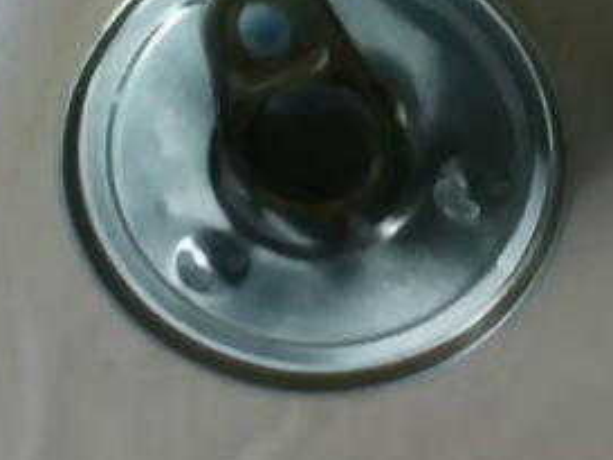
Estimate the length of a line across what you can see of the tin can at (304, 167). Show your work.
Real span ≈ 6.4 cm
Opposite edges: (126, 308), (509, 7)
Span in pixels = √((509 − 126)² + (308 − 7)²) = 487 px
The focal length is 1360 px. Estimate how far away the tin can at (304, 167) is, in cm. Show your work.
Distance = focal length × real span ÷ span in pixels = 1360 × 6.4 ÷ 487 = 17.9 cm
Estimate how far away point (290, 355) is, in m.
0.181
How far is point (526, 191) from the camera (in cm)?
17.4
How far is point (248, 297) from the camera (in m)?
0.178
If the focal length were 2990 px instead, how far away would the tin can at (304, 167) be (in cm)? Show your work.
Distance = focal length × real span ÷ span in pixels = 2990 × 6.4 ÷ 487 = 39.3 cm
